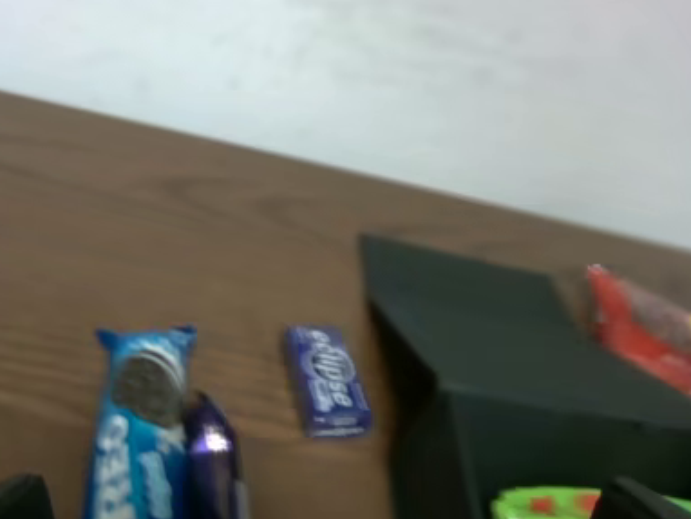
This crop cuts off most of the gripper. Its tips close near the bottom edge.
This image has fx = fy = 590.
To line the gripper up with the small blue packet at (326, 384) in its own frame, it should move 0.005 m right and 0.131 m down.
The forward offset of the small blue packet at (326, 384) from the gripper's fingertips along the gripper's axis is 0.229 m.
